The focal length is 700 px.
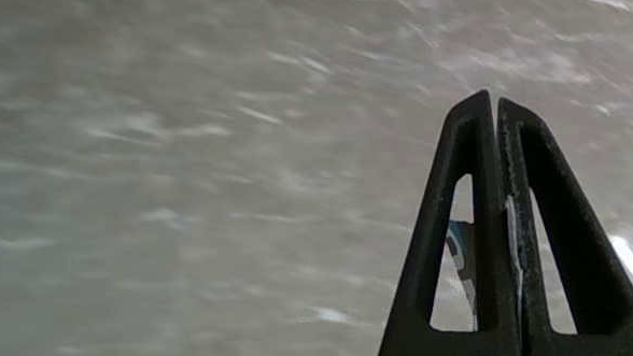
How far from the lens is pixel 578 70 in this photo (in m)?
0.499

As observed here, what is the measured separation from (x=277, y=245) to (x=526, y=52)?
0.854ft

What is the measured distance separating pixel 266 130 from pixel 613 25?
32.1 centimetres

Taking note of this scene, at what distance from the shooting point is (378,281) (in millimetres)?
350

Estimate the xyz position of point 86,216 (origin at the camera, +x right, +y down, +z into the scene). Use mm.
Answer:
(-108, 18, 356)

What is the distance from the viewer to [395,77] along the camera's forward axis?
462mm

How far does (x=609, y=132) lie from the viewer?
0.456m

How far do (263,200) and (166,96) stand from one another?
0.304 ft

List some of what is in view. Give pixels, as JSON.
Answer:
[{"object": "thin scrap", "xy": [463, 261]}]

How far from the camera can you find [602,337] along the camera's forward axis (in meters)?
0.077

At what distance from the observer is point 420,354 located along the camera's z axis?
0.077 m

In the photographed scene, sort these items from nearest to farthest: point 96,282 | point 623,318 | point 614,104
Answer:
point 623,318 → point 96,282 → point 614,104

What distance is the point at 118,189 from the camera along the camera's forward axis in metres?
0.370

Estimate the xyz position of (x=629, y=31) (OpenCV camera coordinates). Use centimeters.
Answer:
(25.8, -12.2, 54.5)

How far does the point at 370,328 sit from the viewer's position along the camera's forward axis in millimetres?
333

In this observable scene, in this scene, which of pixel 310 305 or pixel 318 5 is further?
pixel 318 5

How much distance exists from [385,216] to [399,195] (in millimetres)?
18

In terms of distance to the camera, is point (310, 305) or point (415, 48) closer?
point (310, 305)
